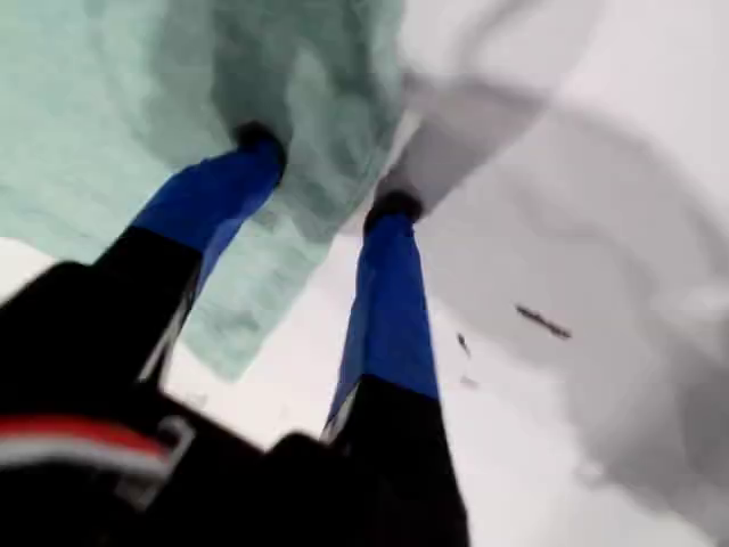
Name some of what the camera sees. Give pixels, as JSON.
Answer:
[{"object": "cloth", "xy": [92, 137]}]

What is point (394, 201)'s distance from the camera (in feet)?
0.463
